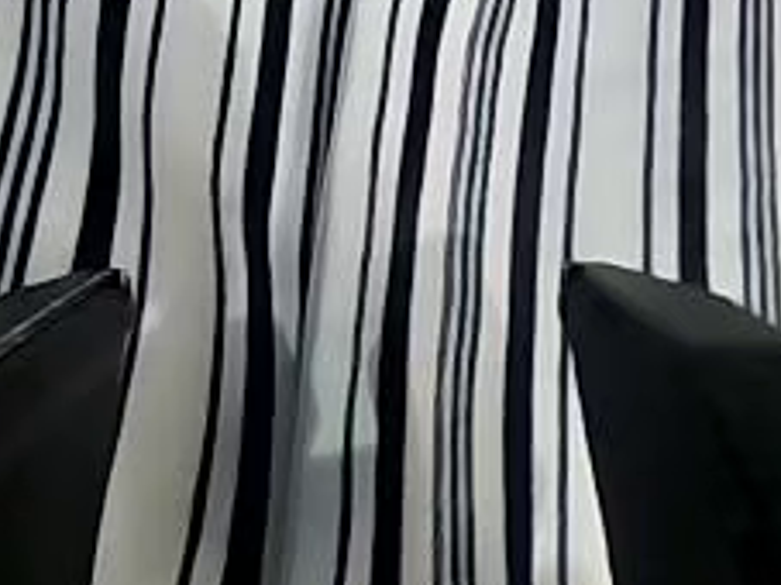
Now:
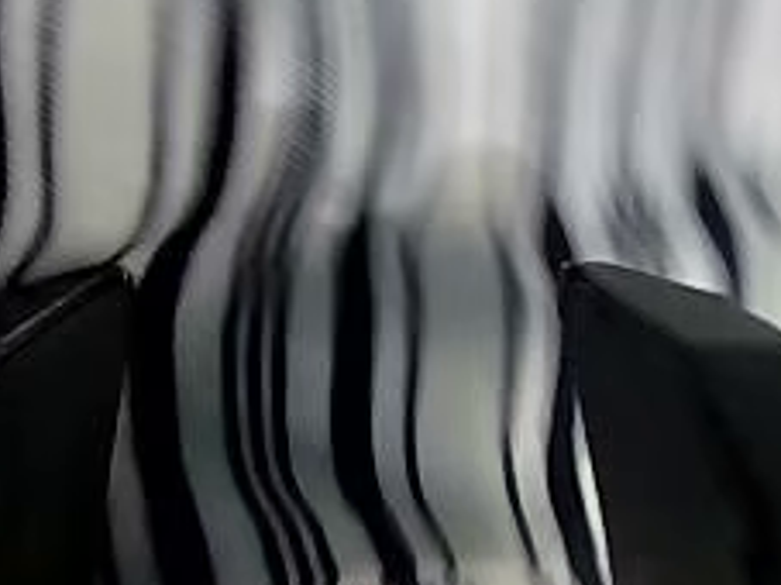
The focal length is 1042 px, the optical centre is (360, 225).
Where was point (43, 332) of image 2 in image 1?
on the gripper
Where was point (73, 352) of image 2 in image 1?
on the gripper
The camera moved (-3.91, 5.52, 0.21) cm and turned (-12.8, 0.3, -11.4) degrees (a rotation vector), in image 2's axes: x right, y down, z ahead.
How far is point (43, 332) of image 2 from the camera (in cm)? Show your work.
Match in image 1: it moves with the camera, so can't triangulate
Estimated depth: about 7.6 cm
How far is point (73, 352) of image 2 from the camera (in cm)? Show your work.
Match in image 1: it moves with the camera, so can't triangulate
Estimated depth: about 8.0 cm
